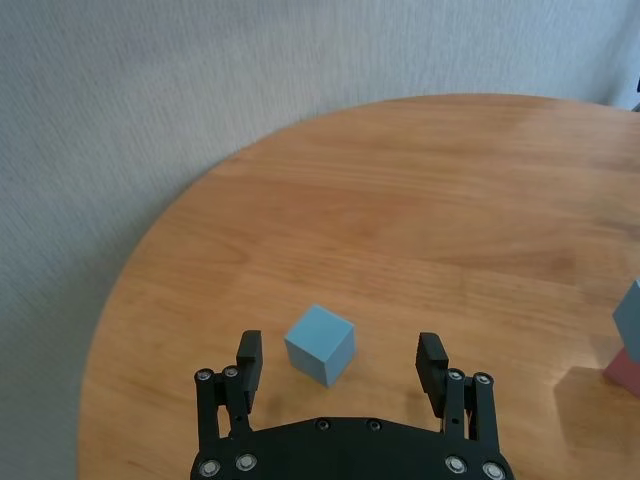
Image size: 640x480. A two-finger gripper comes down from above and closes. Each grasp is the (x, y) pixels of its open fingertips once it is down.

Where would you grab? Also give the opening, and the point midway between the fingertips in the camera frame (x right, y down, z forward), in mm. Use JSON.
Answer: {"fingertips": [[265, 386], [374, 321]], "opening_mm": 80, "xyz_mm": [4, 67, 244]}

